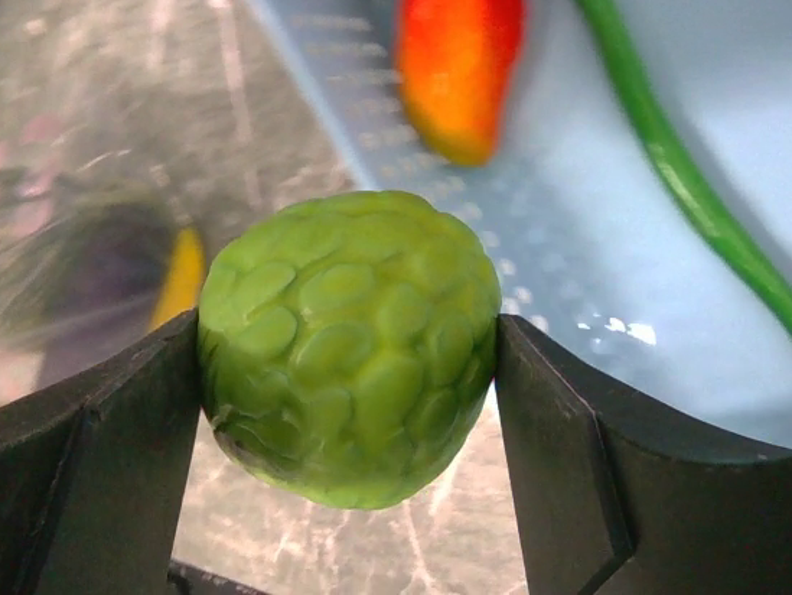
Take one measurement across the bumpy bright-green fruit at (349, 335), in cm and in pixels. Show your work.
Physical span ≈ 6.7 cm
Endpoints: (349, 194), (349, 507)
Span in pixels = 507 − 194 = 313 px
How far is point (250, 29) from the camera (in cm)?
35.6
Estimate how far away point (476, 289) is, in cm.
13.6
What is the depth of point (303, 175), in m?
0.361
